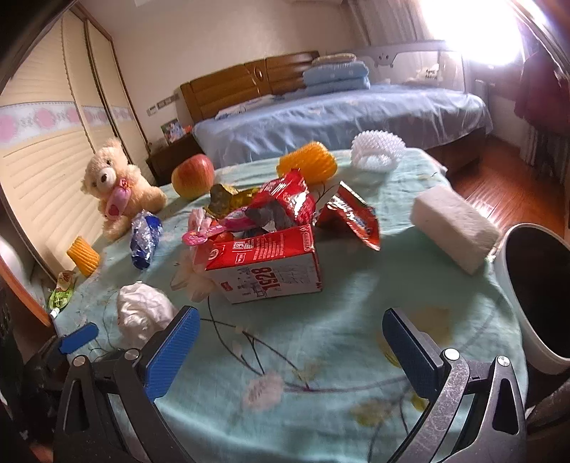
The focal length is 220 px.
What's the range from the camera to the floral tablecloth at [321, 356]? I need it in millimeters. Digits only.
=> 133
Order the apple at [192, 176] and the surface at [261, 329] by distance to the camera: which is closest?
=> surface at [261, 329]
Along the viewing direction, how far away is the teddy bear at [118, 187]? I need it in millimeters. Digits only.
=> 349
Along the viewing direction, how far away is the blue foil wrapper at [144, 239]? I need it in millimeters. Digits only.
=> 273
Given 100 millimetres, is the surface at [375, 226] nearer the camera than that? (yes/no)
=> no
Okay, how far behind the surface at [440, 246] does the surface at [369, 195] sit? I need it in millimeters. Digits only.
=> 108
